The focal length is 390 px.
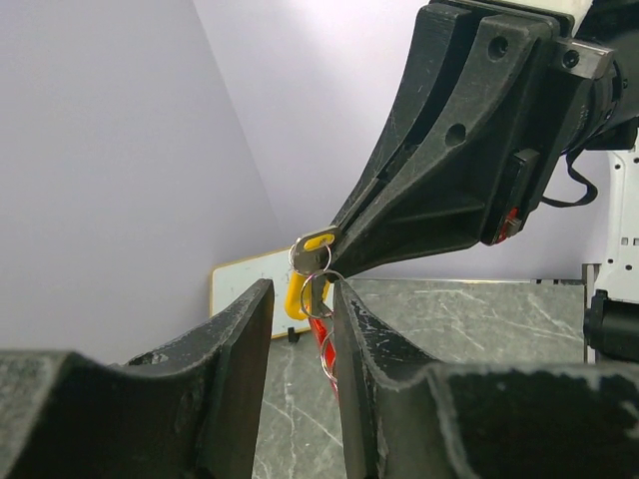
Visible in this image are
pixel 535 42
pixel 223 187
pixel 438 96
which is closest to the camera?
pixel 535 42

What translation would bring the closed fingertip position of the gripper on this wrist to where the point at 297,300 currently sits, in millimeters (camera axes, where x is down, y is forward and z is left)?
(8, 27, 11)

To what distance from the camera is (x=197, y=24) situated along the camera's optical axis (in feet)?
2.840

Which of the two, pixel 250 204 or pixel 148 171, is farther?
pixel 250 204

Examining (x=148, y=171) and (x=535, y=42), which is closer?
(x=535, y=42)

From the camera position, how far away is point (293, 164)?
0.961 metres

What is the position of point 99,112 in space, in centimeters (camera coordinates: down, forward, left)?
(-23.6, 70.1, 39.7)

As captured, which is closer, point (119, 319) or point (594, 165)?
point (594, 165)

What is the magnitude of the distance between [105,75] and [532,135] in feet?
2.520

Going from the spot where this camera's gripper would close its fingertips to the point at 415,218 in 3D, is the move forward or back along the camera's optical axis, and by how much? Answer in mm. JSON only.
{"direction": "forward", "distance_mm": 24}

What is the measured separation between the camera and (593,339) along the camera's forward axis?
45.2 cm

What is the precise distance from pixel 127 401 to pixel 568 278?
88.9cm

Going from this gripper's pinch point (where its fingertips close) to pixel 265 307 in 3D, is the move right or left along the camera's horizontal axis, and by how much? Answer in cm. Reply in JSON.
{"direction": "left", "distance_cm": 1.8}

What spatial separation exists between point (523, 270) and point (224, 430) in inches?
33.61

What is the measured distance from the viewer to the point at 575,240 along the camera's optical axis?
725 mm

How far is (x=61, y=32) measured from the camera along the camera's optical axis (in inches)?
25.37

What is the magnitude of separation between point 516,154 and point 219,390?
0.503 ft

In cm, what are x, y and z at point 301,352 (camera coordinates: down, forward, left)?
(22.0, 77.8, 3.5)

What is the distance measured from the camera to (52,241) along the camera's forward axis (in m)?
0.648

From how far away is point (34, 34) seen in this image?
24.12 inches

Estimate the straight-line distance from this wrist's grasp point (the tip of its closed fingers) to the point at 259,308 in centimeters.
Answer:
4.0

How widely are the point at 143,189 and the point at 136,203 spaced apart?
0.033 m

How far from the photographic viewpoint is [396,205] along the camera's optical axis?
0.544 ft

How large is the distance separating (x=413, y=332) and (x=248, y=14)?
28.96 inches

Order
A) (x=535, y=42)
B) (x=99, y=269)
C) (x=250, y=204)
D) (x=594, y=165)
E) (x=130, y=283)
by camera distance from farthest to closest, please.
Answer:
(x=250, y=204), (x=130, y=283), (x=99, y=269), (x=594, y=165), (x=535, y=42)

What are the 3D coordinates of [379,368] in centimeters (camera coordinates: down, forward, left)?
(2.2, 6.8, -1.1)

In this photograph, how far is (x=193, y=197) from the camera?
871 mm
